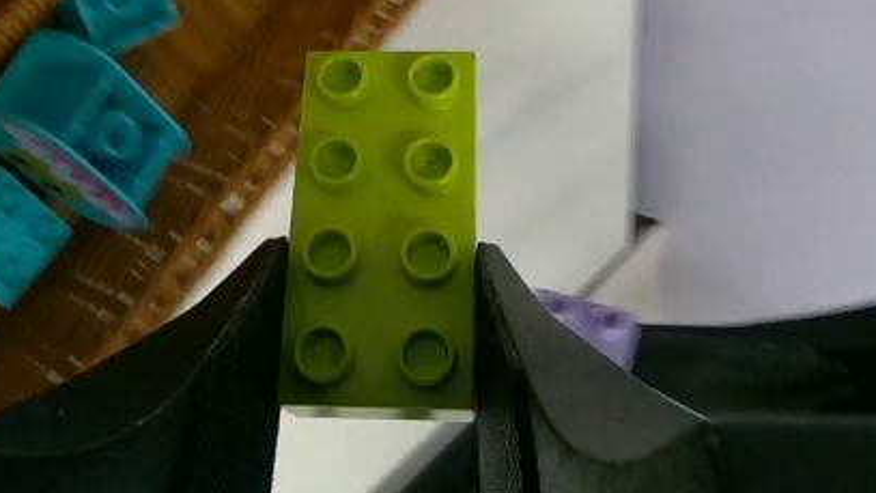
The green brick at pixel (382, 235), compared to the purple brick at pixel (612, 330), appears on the left side in the image.
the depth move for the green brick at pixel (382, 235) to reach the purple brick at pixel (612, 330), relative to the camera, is farther
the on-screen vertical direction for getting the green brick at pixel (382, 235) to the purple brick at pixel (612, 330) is down
